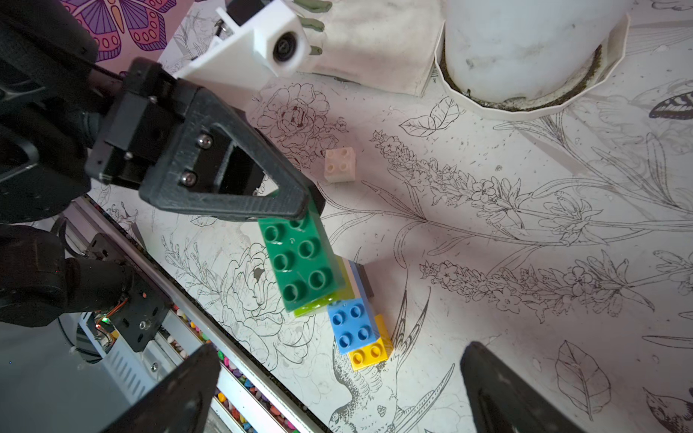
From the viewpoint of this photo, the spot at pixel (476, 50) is 22.4 centimetres away.
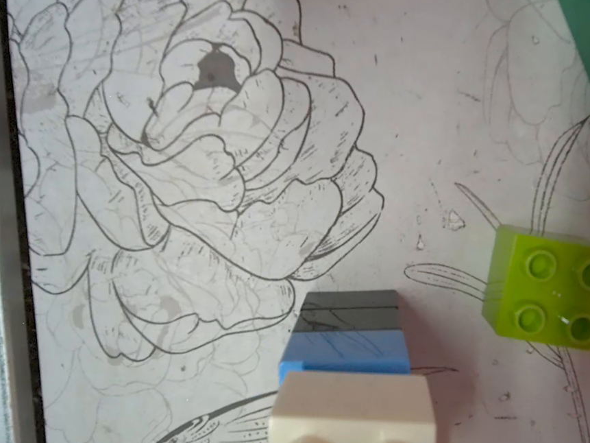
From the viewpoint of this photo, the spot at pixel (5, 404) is 19.0 centimetres away.
